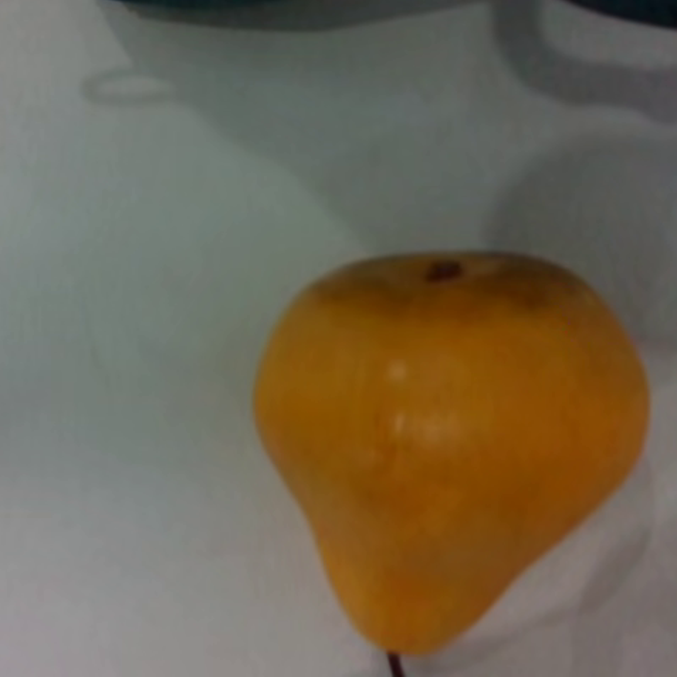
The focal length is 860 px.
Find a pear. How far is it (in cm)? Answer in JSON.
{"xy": [446, 437], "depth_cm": 15.2}
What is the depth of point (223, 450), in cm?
22.2
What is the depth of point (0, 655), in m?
0.220
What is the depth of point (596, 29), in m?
0.221
